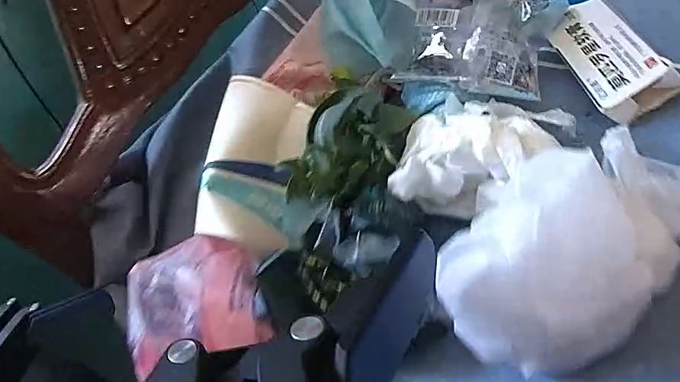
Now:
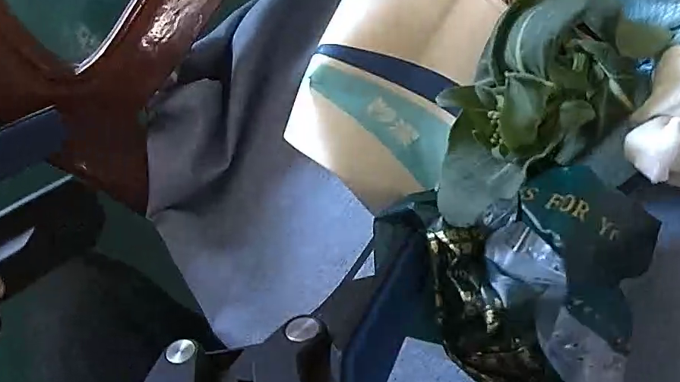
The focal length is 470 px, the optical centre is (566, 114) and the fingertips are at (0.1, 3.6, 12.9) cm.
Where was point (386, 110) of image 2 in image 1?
[260, 199]
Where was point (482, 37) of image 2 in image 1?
[303, 135]
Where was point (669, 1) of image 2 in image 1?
[430, 91]
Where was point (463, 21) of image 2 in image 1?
[293, 131]
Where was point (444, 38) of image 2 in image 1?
[283, 144]
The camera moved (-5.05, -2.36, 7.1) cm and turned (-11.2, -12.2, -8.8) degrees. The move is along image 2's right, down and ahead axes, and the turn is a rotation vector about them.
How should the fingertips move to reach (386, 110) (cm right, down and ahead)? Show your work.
Same point in image 1: (260, 199)
Lens distortion: too large to triangulate
Depth ≈ 13.7 cm
Right of the camera ≈ -5.6 cm
Down from the camera ≈ -0.1 cm
Offset = (right, down, depth) - fingertips = (-5.6, -0.1, 13.7) - (0.1, 3.6, 12.9) = (-5.7, -3.7, 0.8) cm
Between the fingers? no
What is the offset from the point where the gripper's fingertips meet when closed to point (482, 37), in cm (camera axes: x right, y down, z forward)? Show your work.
Same point in image 1: (303, 135)
Lens distortion: too large to triangulate
Depth ≈ 15.6 cm
Right of the camera = (x - centre x) · depth / focal length = (482 - 566) · 15.6 / 470 = -2.8 cm
Down from the camera = (y - centre y) · depth / focal length = (37 - 114) · 15.6 / 470 = -2.6 cm
Offset = (right, down, depth) - fingertips = (-2.8, -2.6, 15.6) - (0.1, 3.6, 12.9) = (-2.9, -6.2, 2.7) cm
Between the fingers? no
